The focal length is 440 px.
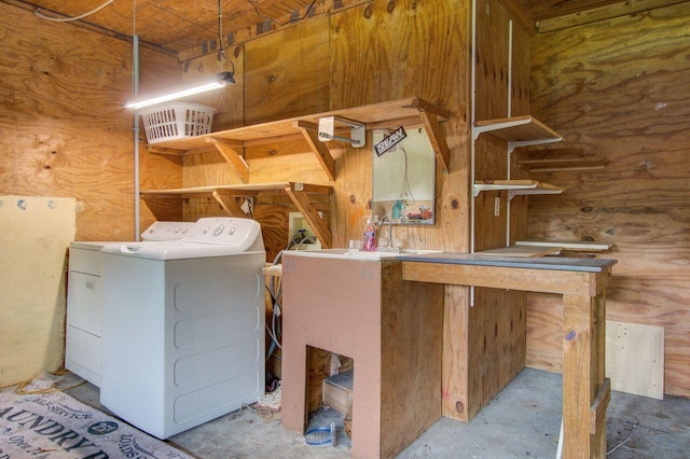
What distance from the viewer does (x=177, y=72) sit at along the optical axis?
146 inches

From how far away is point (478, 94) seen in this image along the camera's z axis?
2.39 meters

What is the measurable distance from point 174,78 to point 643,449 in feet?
13.0

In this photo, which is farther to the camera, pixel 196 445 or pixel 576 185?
pixel 576 185

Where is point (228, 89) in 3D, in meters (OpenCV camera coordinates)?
(-0.91, -1.09, 3.46)

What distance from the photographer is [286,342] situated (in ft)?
7.50

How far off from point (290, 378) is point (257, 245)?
799mm

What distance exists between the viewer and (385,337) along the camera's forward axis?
6.33 feet

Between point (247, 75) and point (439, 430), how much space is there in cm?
270

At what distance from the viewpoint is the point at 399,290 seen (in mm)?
2023

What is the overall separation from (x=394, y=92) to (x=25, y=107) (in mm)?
2350

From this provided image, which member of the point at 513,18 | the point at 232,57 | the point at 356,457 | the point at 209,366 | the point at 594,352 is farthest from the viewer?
the point at 232,57

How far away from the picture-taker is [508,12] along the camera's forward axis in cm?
276

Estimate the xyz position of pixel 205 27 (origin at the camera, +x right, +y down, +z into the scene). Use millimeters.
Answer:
(-1022, -1479, 3256)

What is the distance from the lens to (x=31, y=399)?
257 cm

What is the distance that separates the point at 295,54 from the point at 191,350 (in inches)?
80.0

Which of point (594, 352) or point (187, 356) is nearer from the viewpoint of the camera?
point (594, 352)

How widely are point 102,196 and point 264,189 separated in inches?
50.8

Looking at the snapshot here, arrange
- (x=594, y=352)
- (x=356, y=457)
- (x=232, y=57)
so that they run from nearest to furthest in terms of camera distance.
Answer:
(x=594, y=352) → (x=356, y=457) → (x=232, y=57)

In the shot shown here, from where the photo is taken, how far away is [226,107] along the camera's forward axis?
11.4ft

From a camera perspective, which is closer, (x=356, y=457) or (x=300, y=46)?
(x=356, y=457)

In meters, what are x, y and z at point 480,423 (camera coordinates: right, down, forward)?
(0.70, 1.01, 2.31)

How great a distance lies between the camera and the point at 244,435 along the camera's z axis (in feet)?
7.15
